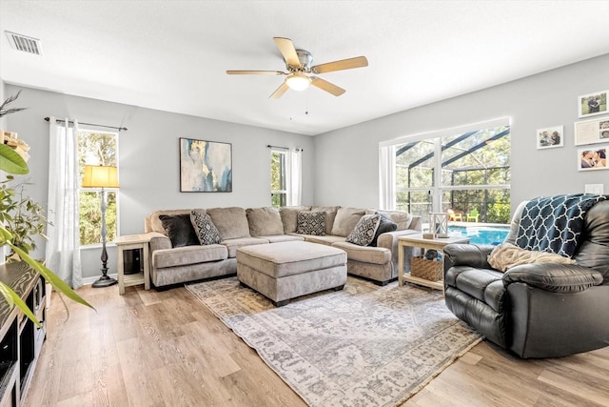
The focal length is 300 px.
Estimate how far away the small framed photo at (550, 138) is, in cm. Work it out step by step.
Opposite edges: (536, 137), (563, 137)
True size ≈ 28.1 cm
Size in pixels = 563 - 536 = 27 px
Depth = focal length × true size / size in pixels = 300 × 28.1 / 27 = 312.2 cm
